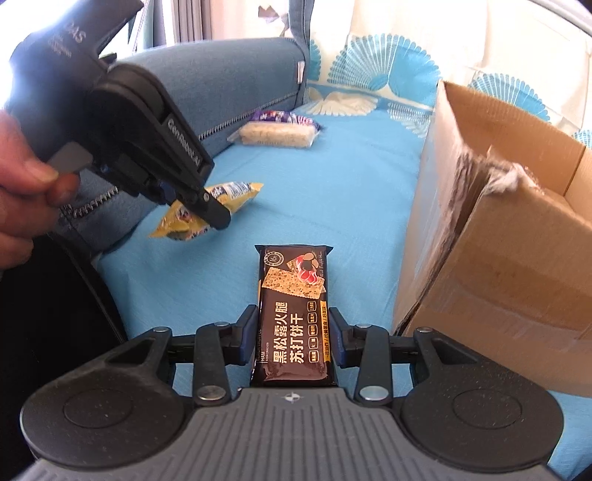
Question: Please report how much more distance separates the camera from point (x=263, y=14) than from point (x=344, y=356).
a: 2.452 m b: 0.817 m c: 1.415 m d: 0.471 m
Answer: d

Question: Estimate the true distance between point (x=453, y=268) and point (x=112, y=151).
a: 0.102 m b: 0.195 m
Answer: b

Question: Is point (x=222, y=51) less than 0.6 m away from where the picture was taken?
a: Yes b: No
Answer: a

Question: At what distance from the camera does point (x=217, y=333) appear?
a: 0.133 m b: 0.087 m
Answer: b

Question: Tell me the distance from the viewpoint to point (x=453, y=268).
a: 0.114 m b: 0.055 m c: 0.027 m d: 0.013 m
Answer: a

